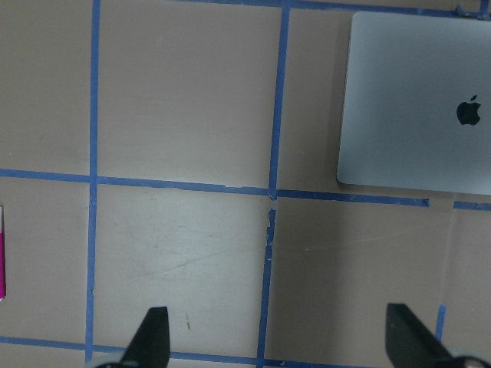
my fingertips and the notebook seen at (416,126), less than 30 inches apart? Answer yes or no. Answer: Yes
